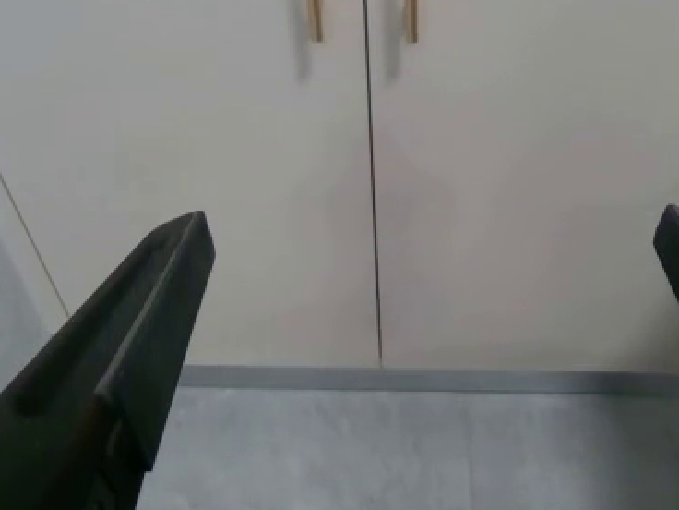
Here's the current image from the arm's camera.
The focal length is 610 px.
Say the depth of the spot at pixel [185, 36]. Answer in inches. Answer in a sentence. It's roughly 21.9 in from the lens.
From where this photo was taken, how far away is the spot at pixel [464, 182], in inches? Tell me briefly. 24.4 in.
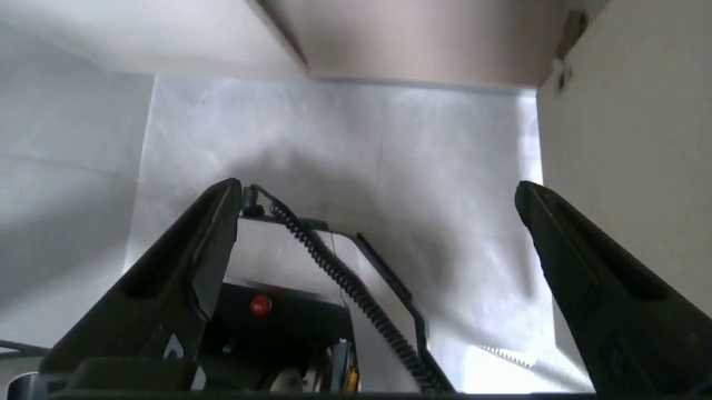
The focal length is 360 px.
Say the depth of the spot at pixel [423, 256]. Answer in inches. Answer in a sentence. It's roughly 28.3 in from the lens.
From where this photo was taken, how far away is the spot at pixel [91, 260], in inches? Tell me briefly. 30.2 in.
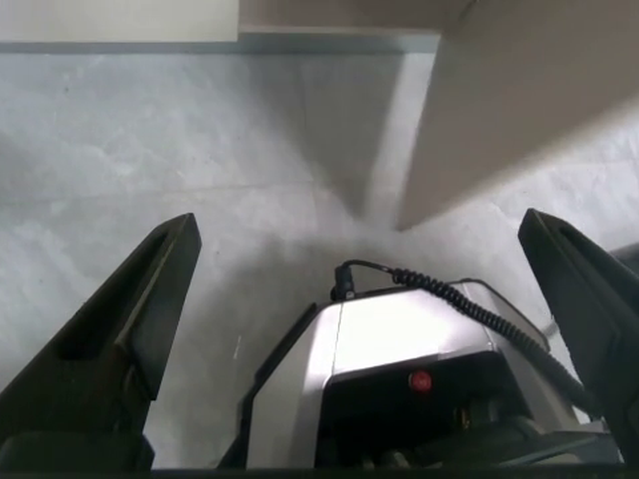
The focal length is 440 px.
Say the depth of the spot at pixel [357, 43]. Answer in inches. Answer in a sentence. It's roughly 32.9 in from the lens.
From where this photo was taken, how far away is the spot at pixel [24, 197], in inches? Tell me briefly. 28.1 in.
